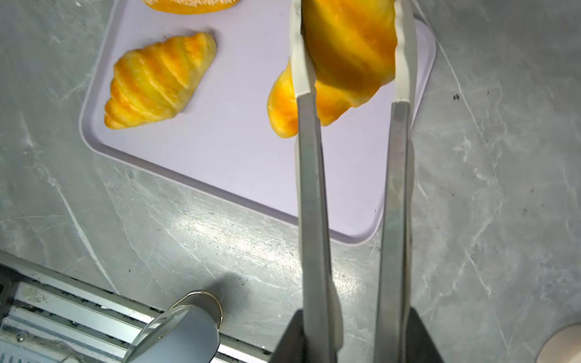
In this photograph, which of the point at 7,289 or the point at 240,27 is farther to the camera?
the point at 7,289

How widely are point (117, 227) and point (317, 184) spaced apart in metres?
0.41

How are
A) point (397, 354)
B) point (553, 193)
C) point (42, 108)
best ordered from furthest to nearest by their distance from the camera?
point (42, 108) → point (553, 193) → point (397, 354)

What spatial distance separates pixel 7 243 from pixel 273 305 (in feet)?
1.12

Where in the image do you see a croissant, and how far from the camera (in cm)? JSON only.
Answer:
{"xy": [350, 20], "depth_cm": 11.8}

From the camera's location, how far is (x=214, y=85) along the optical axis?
0.38 m

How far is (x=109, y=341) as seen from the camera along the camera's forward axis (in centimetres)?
44.2

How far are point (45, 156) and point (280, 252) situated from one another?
0.32 m

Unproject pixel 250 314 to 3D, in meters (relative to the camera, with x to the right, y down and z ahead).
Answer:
(-0.044, 0.156, 0.401)

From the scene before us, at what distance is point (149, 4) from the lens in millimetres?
359

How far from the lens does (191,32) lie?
380 millimetres

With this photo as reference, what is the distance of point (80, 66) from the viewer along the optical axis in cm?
41.7

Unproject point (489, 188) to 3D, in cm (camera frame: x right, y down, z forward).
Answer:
(24.8, 0.9, 32.2)

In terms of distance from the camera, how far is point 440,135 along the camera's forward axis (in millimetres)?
329

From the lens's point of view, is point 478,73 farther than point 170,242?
No

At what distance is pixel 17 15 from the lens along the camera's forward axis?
42.7 centimetres

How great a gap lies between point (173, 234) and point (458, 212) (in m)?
0.36

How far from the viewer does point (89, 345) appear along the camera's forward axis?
0.45 m
